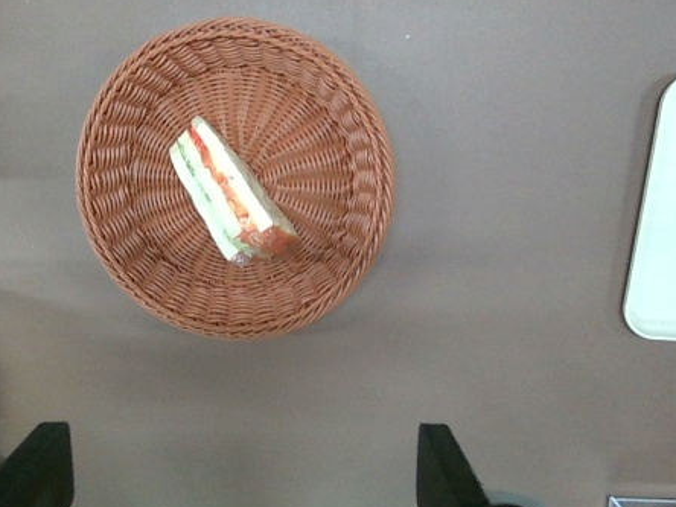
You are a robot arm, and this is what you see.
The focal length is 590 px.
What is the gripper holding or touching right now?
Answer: Nothing, it's empty.
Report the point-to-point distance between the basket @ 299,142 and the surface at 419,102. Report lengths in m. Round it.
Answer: around 0.12 m
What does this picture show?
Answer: It shows a sandwich in a round woven basket on a grey surface, seen from above with two black gripper fingers at the bottom.
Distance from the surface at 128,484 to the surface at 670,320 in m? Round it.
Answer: around 0.61 m
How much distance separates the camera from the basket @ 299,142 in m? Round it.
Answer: around 0.57 m
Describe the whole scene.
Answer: A round brown wicker basket sits on a plain grey surface with a wrapped sandwich inside it. Part of a white, tray-like object with rounded corners shows at the right edge. Two dark gripper fingers reach in from the bottom, and a bit of something with a pale metallic-looking edge is in the lower right corner.
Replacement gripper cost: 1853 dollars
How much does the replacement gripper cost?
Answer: The replacement gripper costs 1853 dollars.
